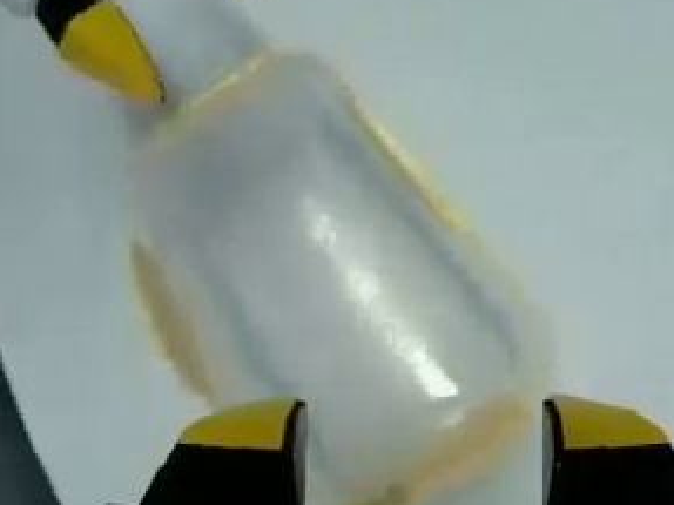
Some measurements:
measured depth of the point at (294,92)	29 centimeters
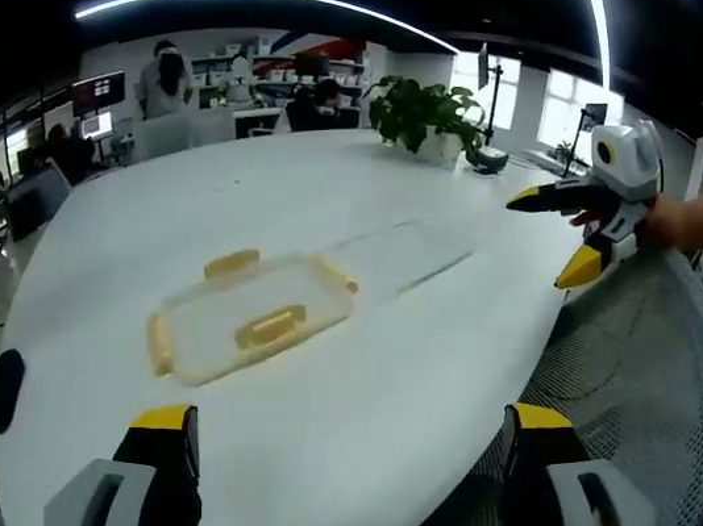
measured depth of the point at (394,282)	30 centimeters
